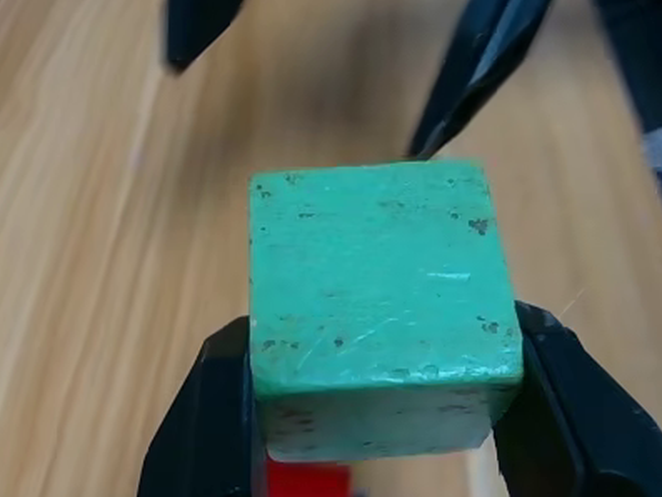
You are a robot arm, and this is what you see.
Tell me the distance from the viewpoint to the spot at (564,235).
27.3 cm
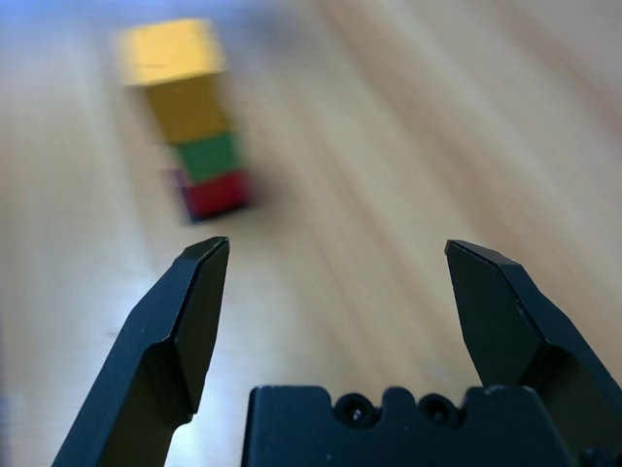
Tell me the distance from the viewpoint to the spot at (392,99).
33.4 cm
